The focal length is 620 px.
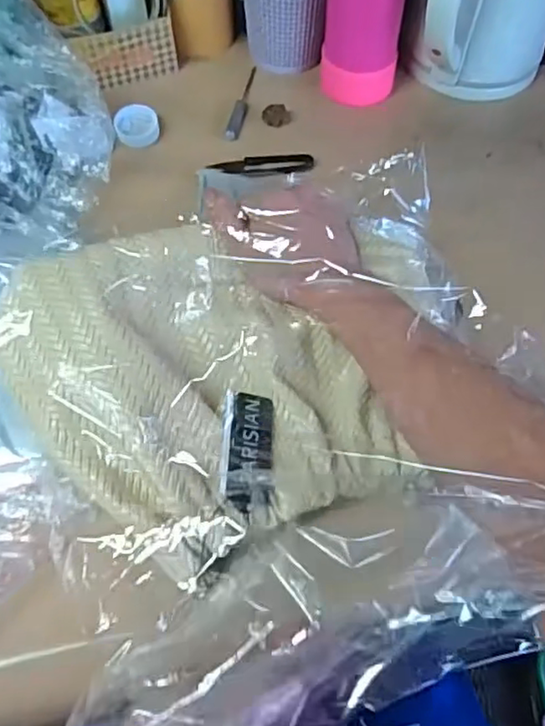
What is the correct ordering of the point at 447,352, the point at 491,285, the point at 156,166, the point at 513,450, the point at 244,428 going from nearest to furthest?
the point at 513,450, the point at 447,352, the point at 244,428, the point at 491,285, the point at 156,166

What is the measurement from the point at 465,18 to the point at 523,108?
0.12 m

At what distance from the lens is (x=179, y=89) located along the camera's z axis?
64.3cm

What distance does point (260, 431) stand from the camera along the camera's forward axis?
0.41 m

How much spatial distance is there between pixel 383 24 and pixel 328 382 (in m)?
0.37

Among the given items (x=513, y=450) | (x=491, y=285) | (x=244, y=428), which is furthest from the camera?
(x=491, y=285)

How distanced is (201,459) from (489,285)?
28.9cm

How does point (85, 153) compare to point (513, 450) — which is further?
point (85, 153)

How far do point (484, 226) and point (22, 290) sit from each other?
39.4 cm

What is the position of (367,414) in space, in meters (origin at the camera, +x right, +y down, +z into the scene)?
(0.064, 0.034, 0.419)

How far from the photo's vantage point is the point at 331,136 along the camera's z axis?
61.2cm

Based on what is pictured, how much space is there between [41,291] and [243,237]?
0.447ft

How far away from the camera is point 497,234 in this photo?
55.2 centimetres

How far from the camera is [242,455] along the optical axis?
39.8 cm

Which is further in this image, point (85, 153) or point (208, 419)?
point (85, 153)

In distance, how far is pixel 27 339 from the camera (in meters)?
0.39

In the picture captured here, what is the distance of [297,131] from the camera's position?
2.018 ft

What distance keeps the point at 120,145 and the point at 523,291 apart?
40.1 cm

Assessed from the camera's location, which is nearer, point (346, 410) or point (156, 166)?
point (346, 410)

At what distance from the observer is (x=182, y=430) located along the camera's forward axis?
393 millimetres

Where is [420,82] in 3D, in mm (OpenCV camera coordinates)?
(160, -302, 642)

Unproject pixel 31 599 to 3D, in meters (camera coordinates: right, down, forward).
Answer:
(-0.150, 0.146, 0.411)

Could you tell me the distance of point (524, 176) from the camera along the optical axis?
1.937 feet
